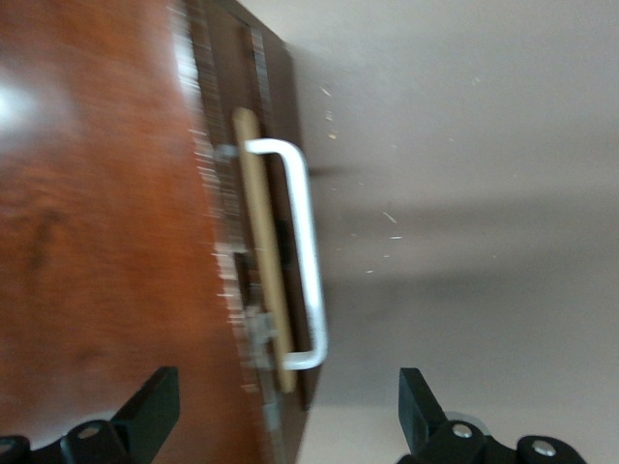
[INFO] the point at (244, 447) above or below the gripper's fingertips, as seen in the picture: Below
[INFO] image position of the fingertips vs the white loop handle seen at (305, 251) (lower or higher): Lower
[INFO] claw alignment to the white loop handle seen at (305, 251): Right: 0.5cm, then up: 4.5cm
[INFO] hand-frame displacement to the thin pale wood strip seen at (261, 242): Left: 2.3cm, then up: 5.1cm, then forward: 8.3cm
